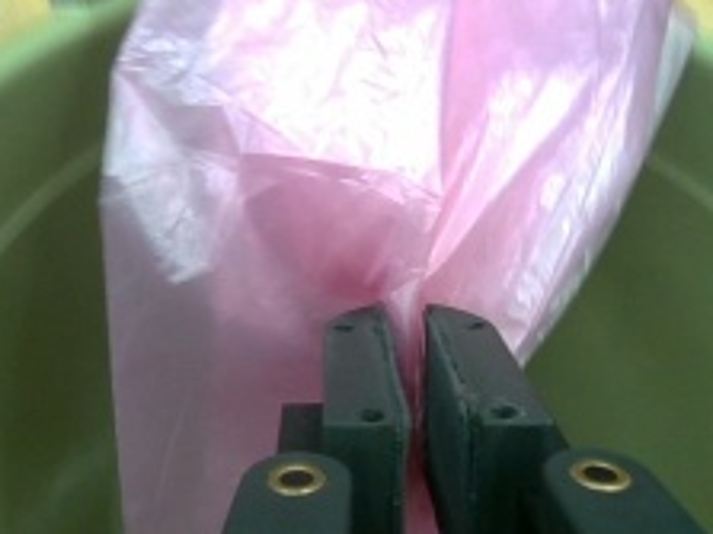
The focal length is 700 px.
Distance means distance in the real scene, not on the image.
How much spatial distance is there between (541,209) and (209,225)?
59 mm

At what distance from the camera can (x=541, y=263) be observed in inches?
4.84

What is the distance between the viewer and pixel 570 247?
0.409 feet

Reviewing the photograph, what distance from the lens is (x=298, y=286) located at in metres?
0.118

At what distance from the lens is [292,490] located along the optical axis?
0.212ft

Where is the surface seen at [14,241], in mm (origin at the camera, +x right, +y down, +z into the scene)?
(-75, -6, 150)

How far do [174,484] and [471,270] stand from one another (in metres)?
0.065

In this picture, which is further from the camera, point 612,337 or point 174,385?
point 612,337

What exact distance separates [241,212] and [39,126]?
5.9cm

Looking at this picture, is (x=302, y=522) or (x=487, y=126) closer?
(x=302, y=522)

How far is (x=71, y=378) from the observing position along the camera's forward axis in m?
0.171

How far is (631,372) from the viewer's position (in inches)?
7.80

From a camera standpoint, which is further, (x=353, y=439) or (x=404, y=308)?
(x=404, y=308)

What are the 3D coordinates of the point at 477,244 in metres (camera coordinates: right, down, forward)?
(0.021, -0.004, 0.123)

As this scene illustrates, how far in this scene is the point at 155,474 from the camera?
0.403 feet

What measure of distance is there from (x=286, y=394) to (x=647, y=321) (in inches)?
4.69

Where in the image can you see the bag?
(369,132)

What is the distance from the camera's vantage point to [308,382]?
118mm
